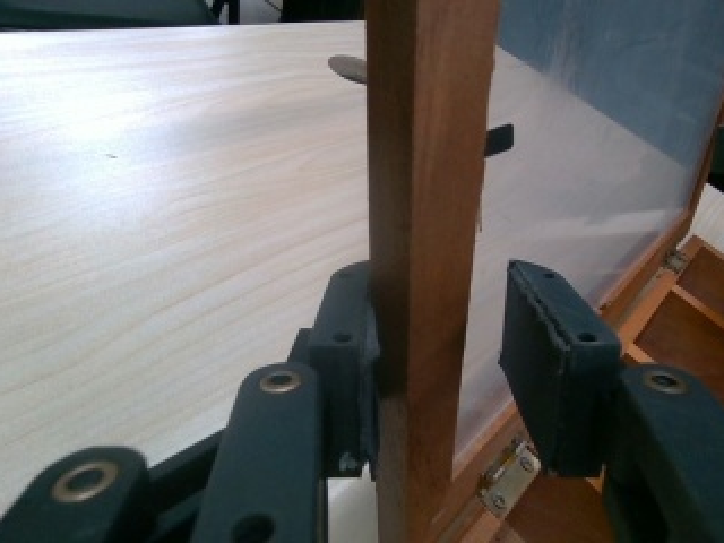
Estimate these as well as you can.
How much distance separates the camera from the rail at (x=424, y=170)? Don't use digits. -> Seven centimetres
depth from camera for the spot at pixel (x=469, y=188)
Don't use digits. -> Seven centimetres
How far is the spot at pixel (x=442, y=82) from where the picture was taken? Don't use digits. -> Six centimetres
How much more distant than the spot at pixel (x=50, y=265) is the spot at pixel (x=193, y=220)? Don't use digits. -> Four centimetres
